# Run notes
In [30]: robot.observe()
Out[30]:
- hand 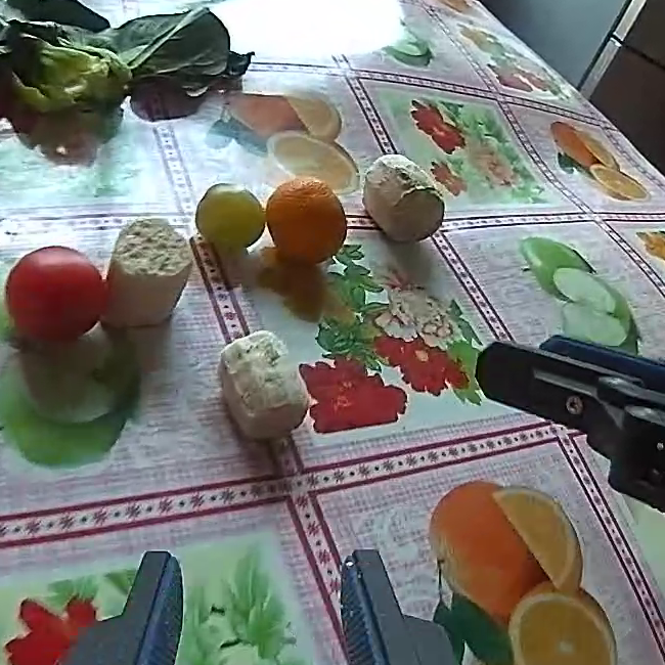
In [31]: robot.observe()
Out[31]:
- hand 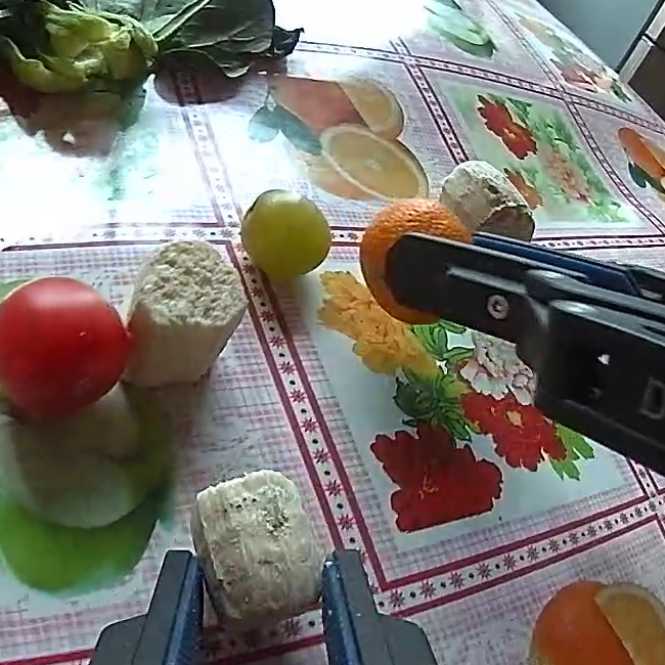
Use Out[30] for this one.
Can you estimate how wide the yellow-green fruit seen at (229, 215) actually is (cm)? 3 cm.
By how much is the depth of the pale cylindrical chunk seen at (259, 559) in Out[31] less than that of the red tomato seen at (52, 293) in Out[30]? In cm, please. 7 cm.
